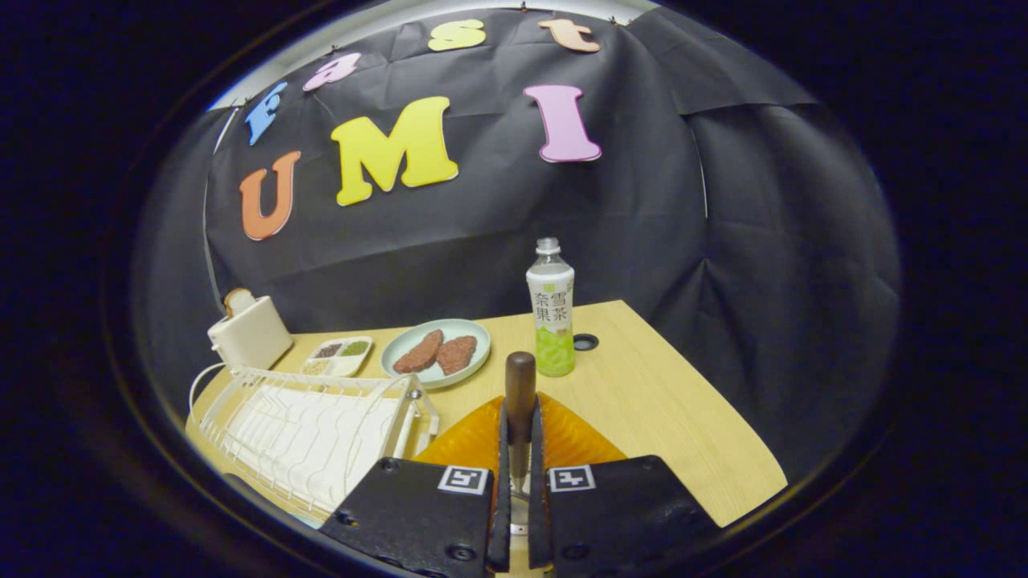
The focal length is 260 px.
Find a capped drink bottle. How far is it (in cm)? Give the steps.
Position in the image: (551, 321)
Opposite edges: (533, 307), (572, 306)
Size in the image = sqrt((572 - 533)^2 + (307 - 306)^2) = 39 px
Physical size: about 4.7 cm
Distance = focal length * physical size / size in the image = 260 * 4.7 / 39 = 31.3 cm
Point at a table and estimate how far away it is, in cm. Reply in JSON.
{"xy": [642, 400], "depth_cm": 28.0}
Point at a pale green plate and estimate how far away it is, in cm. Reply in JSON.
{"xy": [436, 350], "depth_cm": 42.4}
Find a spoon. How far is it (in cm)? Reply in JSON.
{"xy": [520, 400], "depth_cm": 10.9}
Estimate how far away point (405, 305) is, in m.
0.634
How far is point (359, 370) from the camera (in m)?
0.398
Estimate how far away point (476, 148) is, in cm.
51.5
